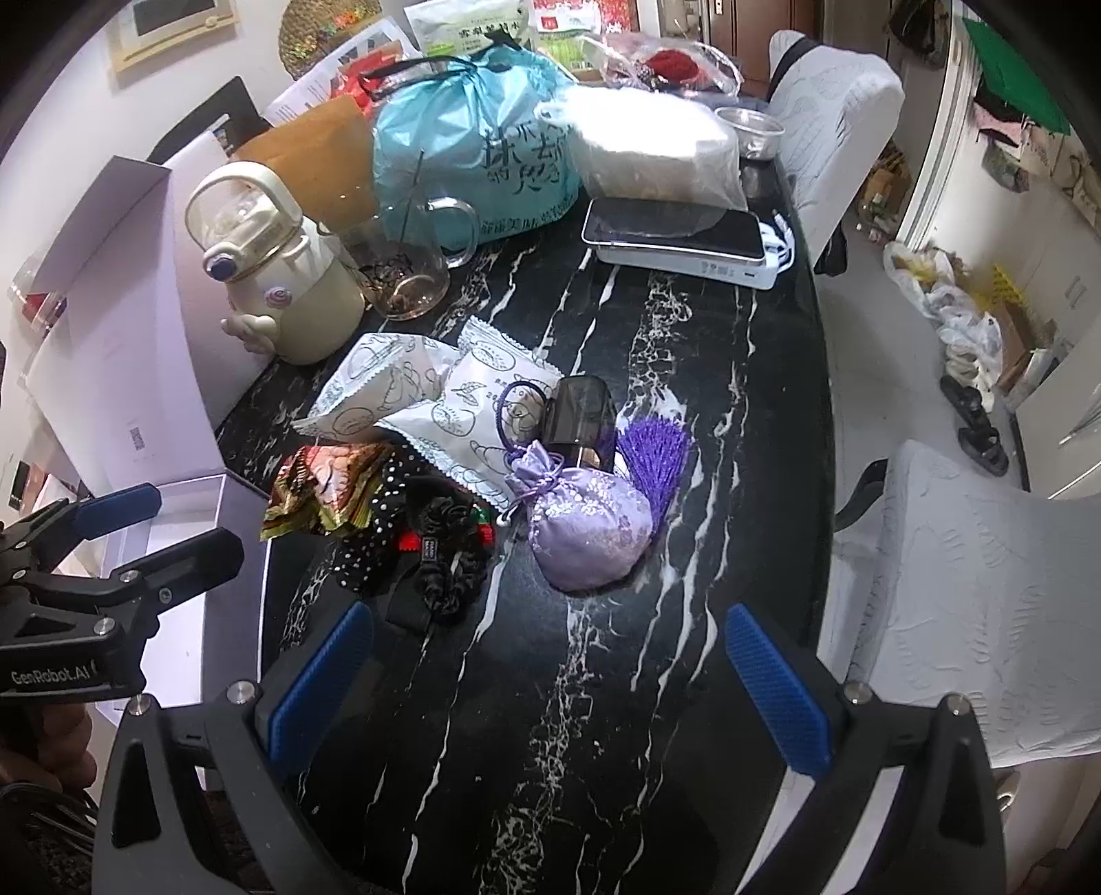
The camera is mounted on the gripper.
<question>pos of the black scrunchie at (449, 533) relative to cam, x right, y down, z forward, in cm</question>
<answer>(-5.5, 3.3, 22.9)</answer>
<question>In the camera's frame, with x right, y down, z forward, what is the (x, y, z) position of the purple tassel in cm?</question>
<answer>(6.4, -1.7, 24.7)</answer>
